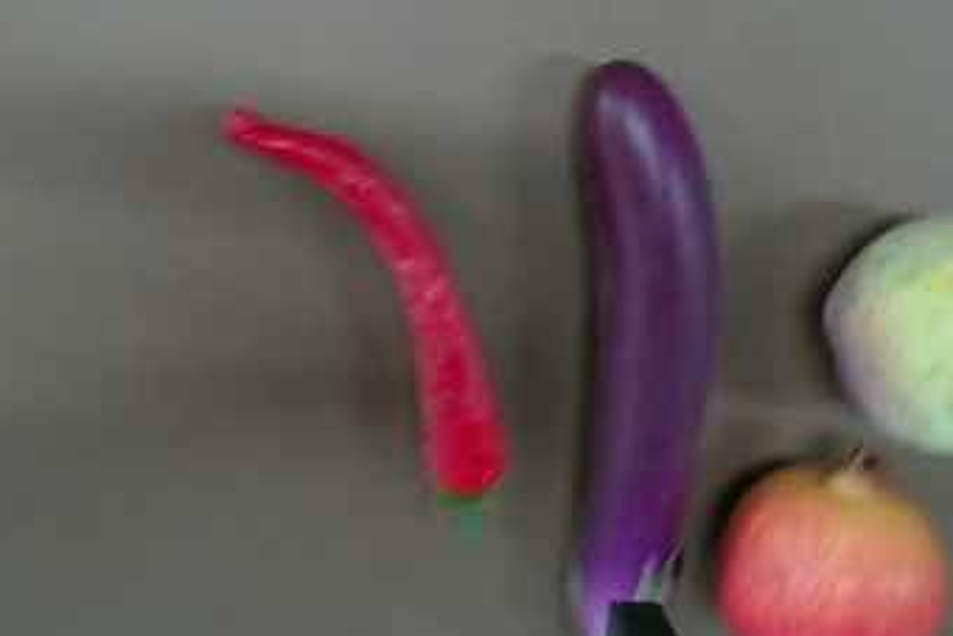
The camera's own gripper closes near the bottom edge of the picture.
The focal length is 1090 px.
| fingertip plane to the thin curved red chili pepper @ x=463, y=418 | 21.0 cm. |
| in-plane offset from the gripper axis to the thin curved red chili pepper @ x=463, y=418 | 4.7 cm right, 2.7 cm down. |
